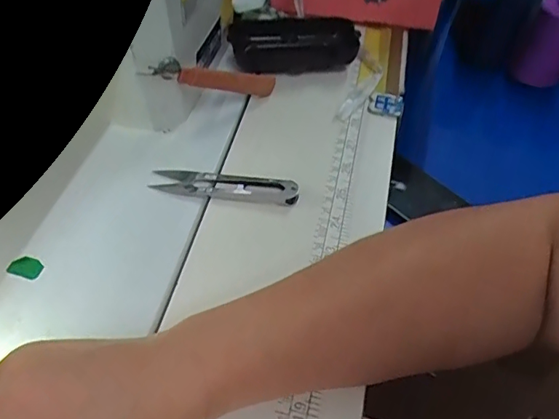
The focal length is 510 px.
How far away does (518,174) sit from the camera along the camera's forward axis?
3.081ft

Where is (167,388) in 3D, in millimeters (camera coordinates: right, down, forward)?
(-47, 76, 216)

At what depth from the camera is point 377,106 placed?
423mm

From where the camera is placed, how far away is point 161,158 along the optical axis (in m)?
0.376

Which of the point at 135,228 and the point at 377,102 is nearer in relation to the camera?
the point at 135,228

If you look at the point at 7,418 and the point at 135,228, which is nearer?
the point at 7,418

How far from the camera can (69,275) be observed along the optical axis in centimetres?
31.3

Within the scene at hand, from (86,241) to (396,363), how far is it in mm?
205

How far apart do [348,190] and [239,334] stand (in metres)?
0.163

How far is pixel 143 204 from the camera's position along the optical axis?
1.145 feet

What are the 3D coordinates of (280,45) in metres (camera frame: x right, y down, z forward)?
(0.001, -0.148, 0.458)

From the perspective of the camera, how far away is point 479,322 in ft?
0.851

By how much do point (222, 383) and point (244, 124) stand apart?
0.229 metres

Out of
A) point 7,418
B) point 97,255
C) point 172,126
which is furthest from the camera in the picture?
point 172,126

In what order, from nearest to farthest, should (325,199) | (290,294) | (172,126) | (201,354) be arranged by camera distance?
1. (201,354)
2. (290,294)
3. (325,199)
4. (172,126)

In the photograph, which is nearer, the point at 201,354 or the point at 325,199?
the point at 201,354

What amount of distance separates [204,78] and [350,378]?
228 millimetres

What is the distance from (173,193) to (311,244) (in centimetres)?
10.2

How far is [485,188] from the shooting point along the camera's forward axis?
0.975 meters

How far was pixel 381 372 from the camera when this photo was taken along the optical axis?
0.853 feet

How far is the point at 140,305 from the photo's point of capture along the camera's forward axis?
11.90 inches

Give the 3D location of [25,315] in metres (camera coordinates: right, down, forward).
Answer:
(-0.146, 0.061, 0.292)

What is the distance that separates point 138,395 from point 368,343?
4.40 inches
